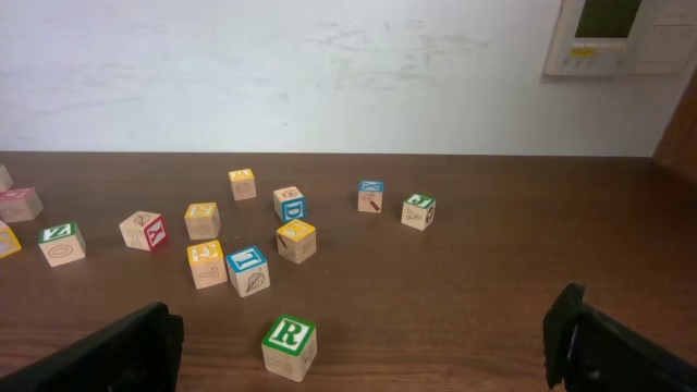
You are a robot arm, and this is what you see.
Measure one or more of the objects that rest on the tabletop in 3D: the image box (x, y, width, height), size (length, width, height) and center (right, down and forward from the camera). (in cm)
- wooden alphabet block: [262, 315, 56, 67]; [3.4, 3.0, 3.2]; [-4.1, 11.6, 26.2] cm
- wooden alphabet block: [227, 246, 43, 51]; [3.3, 2.6, 3.3]; [-9.5, 7.3, 33.2] cm

